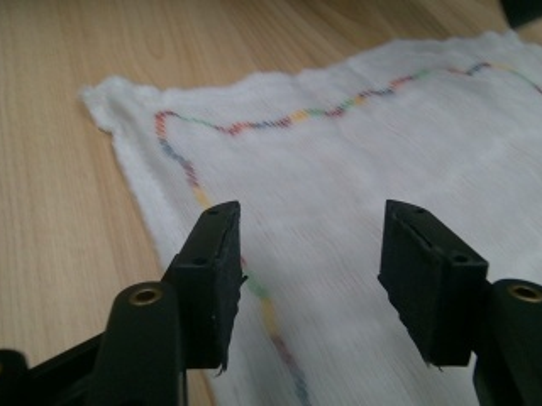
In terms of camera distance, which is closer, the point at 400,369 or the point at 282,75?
the point at 400,369

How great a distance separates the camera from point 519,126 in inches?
7.80

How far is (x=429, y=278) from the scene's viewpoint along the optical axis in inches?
2.89

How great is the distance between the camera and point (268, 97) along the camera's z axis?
0.19 metres

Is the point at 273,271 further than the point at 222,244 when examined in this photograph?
Yes

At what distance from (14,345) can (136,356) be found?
98 millimetres

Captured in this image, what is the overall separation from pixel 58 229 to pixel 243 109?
0.320 ft

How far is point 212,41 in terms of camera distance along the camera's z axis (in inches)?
8.16

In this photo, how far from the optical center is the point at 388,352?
13.3 centimetres

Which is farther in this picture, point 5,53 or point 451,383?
point 5,53

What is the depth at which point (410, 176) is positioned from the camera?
173 millimetres

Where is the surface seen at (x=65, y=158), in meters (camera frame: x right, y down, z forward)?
(-0.088, -0.019, 0.160)

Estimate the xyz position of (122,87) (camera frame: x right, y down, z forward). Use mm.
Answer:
(-73, -57, 182)

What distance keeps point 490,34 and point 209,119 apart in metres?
0.20

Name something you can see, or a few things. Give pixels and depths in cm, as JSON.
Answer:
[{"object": "cloth", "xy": [395, 144], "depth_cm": 18.3}]

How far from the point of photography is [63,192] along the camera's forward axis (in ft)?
0.50

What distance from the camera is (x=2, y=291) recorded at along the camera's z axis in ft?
0.43

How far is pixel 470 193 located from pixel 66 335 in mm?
177
